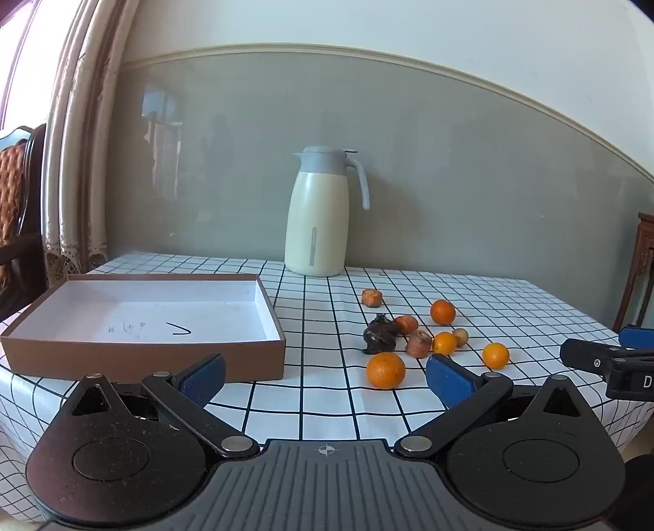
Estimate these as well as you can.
the orange seen at 384,371 how wide
Report lengths in cm. -> roughly 4.0 cm
Now determine: the cream thermos jug seen at 319,210 or the shallow brown box seen at 123,327, which is farther from the camera? -> the cream thermos jug
What's the range from the camera to the orange seen at 384,371, in cm? -> roughly 29.3 cm
